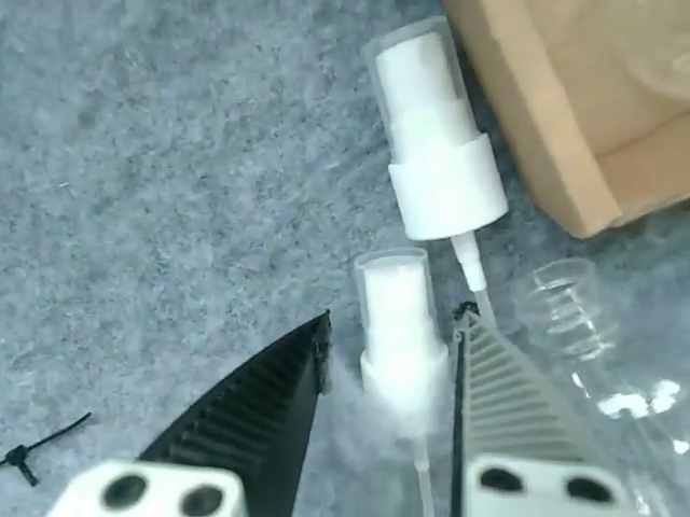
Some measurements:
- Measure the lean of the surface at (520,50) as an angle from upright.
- 80 degrees
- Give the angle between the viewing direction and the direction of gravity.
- 18 degrees
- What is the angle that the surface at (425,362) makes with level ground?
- 29 degrees
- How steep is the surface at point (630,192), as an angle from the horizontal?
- 89 degrees
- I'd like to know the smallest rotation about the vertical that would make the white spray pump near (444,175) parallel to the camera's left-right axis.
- 72 degrees
